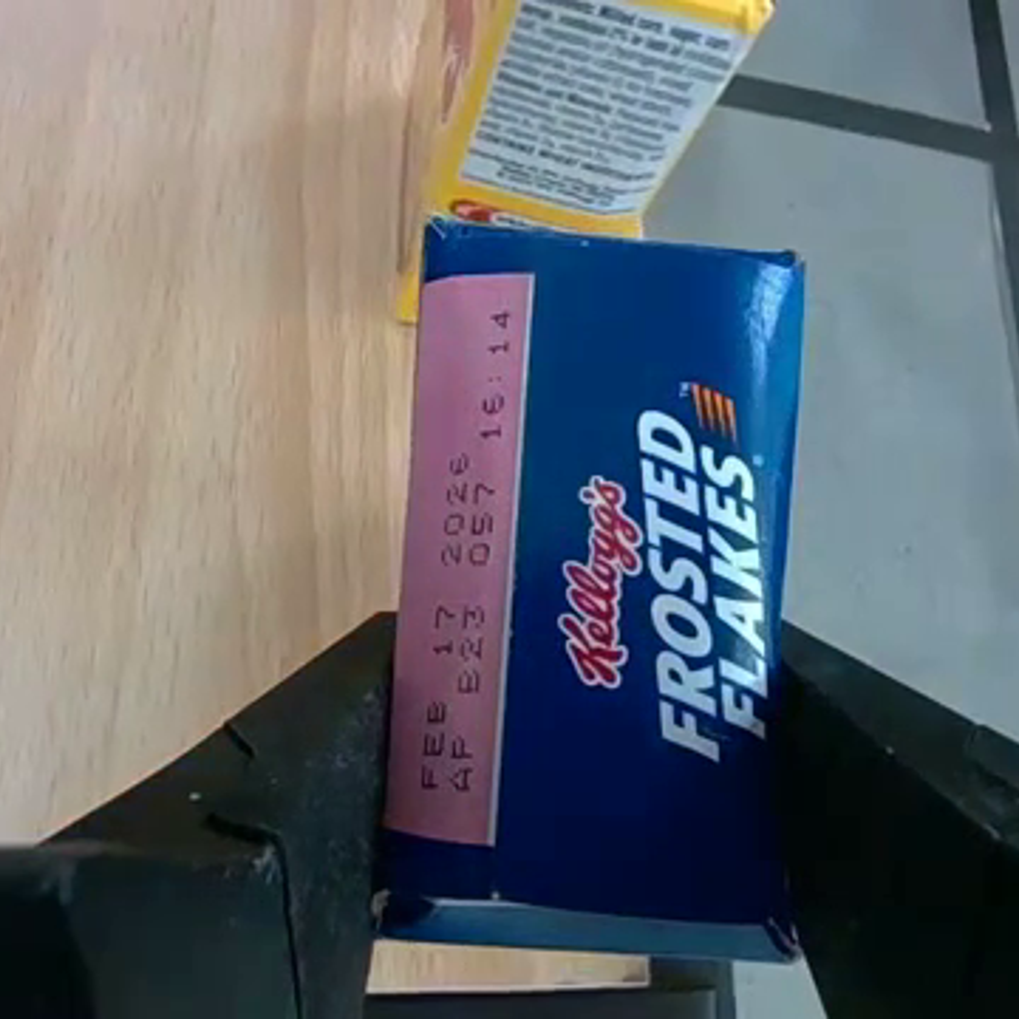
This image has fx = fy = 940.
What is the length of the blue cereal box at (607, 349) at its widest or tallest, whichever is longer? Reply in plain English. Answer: Around 2.7 inches, longest side.
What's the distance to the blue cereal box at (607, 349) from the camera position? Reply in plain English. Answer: Its depth is about 3.7 inches.
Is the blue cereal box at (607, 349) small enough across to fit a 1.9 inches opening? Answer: yes
